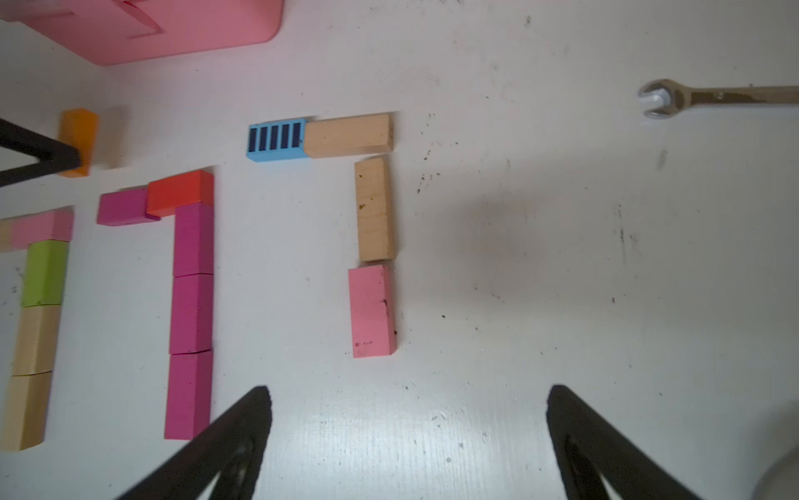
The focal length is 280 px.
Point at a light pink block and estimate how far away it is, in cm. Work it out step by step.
Position in the image: (373, 311)
Endpoints: (350, 312), (393, 309)
Apparent size = √((393 - 350)² + (312 - 309)²) = 43 px
Real size ≈ 3.2 cm
Depth = focal length · real size / apparent size = 280 · 3.2 / 43 = 20.8 cm
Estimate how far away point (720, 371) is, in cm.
17.2
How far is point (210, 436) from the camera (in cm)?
7.2
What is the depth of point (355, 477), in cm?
20.4
